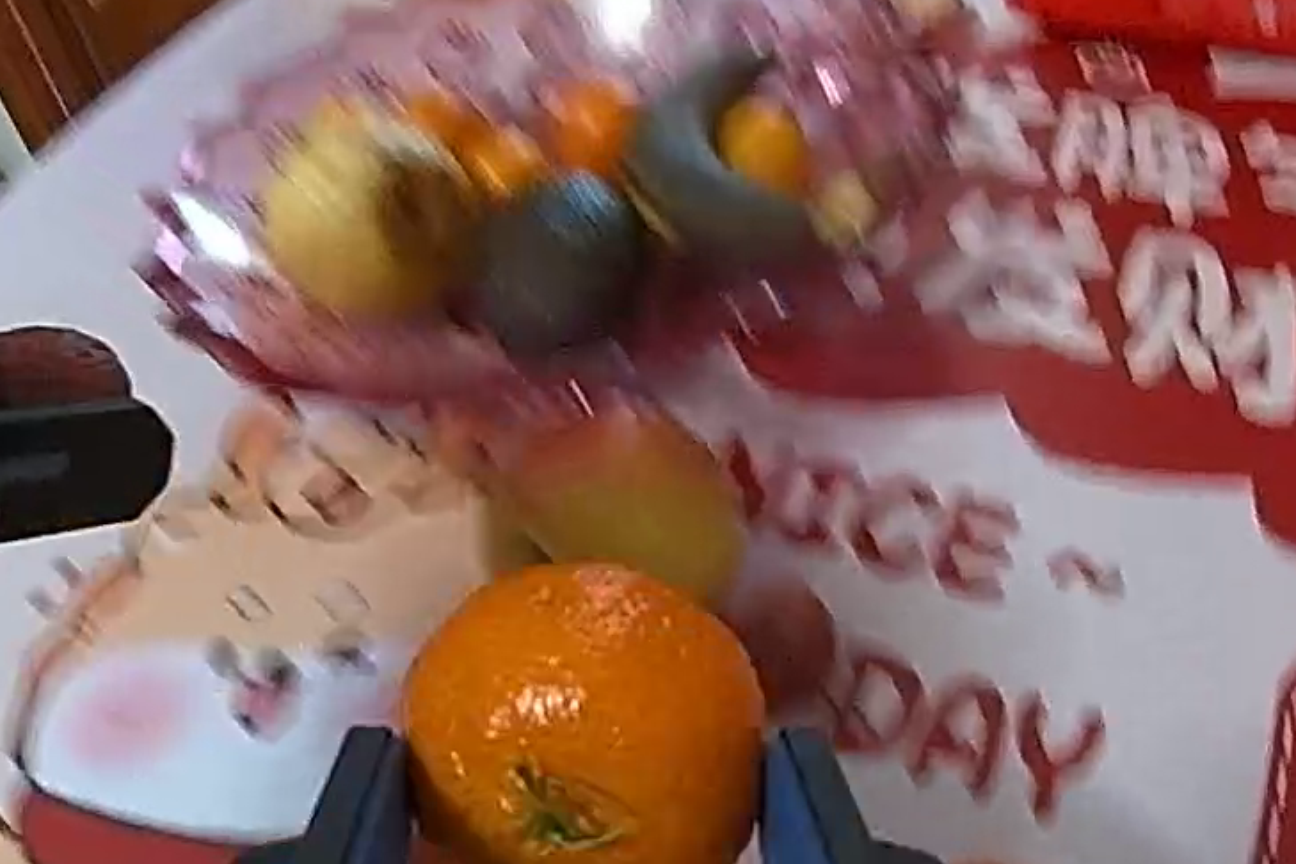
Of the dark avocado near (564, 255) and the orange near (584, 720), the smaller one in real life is the orange.
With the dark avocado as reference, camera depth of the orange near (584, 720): closer.
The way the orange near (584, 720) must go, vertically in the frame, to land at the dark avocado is up.
